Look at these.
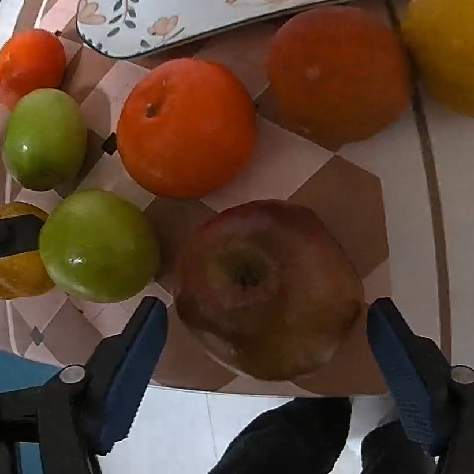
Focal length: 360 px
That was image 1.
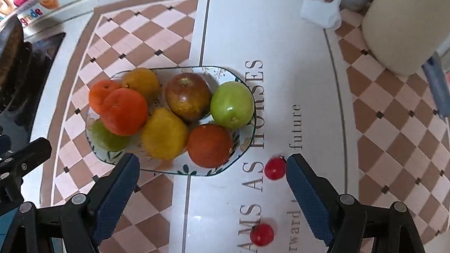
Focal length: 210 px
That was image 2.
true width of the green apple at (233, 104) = 5 cm.
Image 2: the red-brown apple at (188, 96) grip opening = 6 cm.
